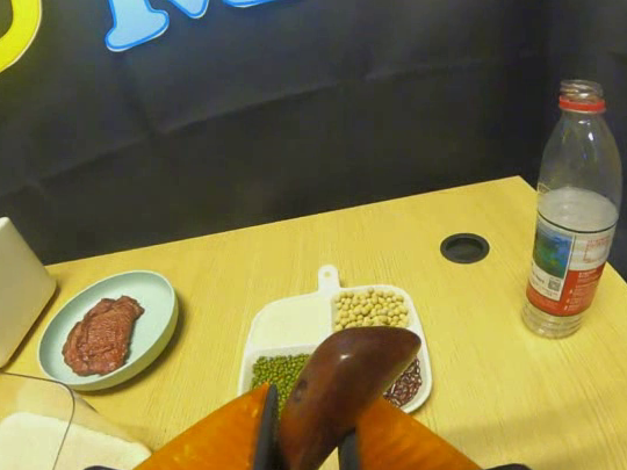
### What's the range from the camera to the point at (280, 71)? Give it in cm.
It's about 49.7 centimeters away.

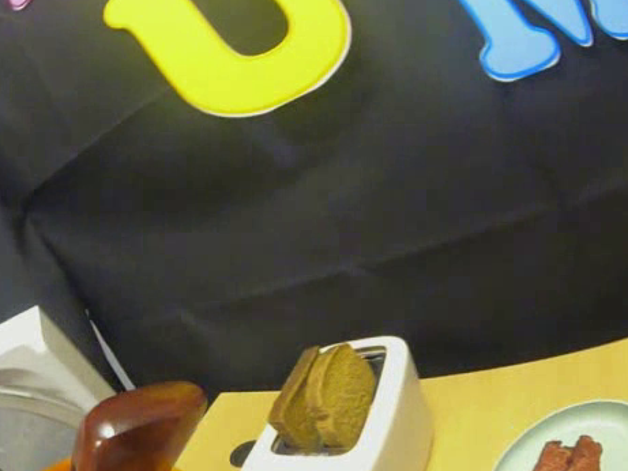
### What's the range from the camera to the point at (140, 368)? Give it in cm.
It's about 85.2 centimeters away.

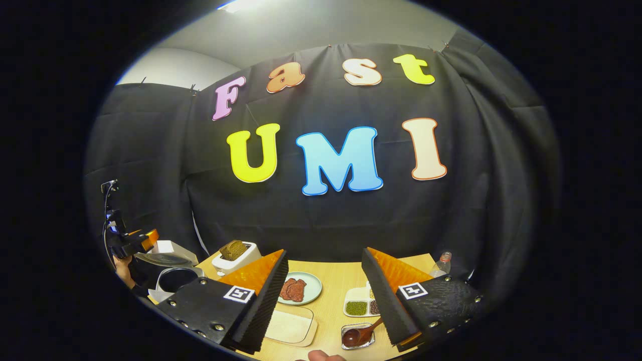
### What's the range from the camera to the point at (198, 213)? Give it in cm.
It's about 86.1 centimeters away.

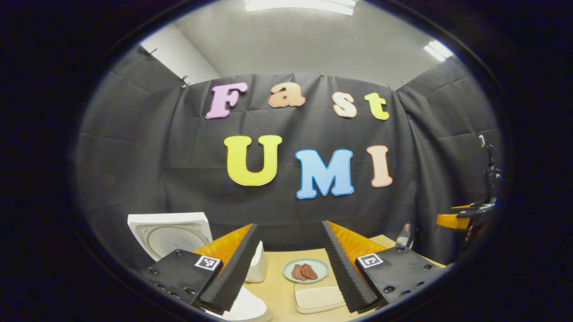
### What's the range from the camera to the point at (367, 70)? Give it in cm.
It's about 167.0 centimeters away.

